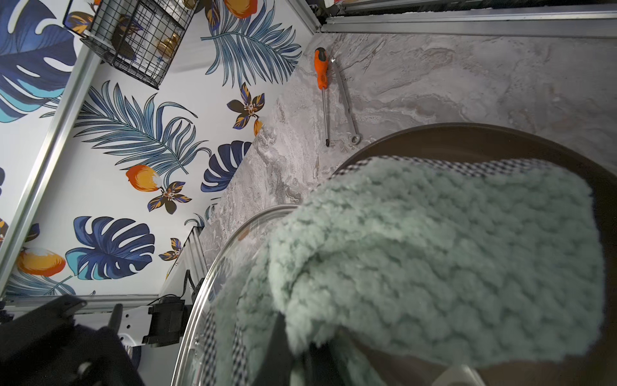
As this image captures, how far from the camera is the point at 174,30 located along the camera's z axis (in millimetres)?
402

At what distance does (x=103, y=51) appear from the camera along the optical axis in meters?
0.412

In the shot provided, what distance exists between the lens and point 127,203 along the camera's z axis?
619 millimetres

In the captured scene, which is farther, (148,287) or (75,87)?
(148,287)

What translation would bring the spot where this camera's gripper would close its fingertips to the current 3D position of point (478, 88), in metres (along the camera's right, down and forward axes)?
(0.254, -0.183, 0.209)

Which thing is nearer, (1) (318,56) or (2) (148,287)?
(1) (318,56)

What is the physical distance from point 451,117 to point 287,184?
32.7cm

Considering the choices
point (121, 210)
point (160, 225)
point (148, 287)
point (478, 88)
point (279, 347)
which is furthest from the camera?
point (148, 287)

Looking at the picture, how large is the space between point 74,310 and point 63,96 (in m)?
0.527

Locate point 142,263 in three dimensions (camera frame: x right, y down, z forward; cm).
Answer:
(-52.7, 23.3, 72.6)

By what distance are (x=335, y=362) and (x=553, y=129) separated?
34.8 centimetres

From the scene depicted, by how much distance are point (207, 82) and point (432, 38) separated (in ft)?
1.725

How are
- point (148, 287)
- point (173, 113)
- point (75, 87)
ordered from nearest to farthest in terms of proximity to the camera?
point (75, 87) < point (173, 113) < point (148, 287)

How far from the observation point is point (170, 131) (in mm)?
593

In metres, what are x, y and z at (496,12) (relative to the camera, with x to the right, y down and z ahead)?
(0.295, -0.244, 0.320)

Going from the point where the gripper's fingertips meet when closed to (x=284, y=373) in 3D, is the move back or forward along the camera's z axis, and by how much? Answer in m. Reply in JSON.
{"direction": "back", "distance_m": 0.037}

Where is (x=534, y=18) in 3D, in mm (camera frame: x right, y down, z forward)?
(313, -210, 286)

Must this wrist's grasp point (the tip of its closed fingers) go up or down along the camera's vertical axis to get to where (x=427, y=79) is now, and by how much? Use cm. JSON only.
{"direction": "up", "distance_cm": 22.0}

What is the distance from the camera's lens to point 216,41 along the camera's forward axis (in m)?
0.559

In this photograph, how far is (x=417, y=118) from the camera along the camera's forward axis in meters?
0.349

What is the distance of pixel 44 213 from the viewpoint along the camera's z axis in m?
0.533

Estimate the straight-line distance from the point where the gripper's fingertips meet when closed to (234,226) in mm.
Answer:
534

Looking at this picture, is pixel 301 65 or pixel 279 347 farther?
pixel 301 65

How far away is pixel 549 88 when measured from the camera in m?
0.255

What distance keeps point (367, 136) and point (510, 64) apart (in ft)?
0.667

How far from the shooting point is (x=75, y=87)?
446 mm

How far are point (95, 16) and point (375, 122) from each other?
0.569m
